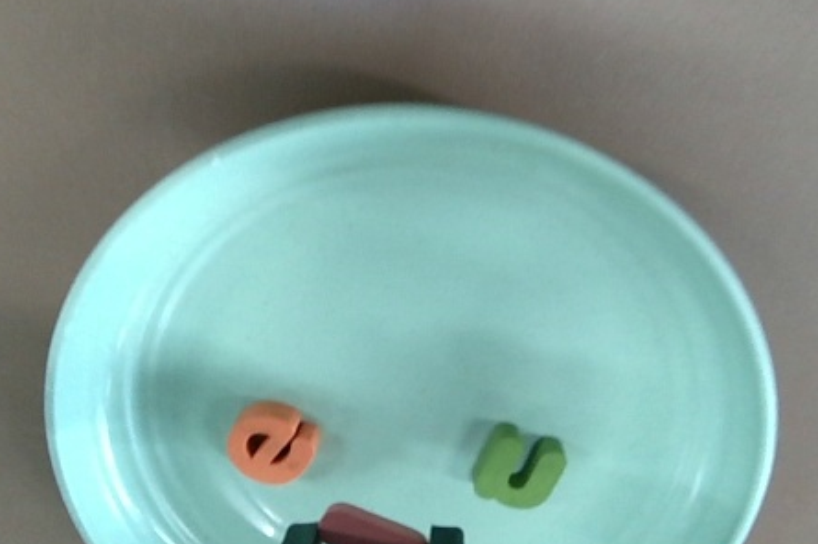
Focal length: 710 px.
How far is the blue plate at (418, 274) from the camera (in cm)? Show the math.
Actual size: about 18.5 cm
Edge pixels: (51, 361), (773, 382)
Size in pixels = sqrt((773 - 51)^2 + (382 - 361)^2) = 722 px
Distance = focal length * actual size / size in pixels = 710 * 18.5 / 722 = 18.2 cm
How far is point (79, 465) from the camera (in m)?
0.200
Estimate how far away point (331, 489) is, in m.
0.227
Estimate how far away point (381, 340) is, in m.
0.206
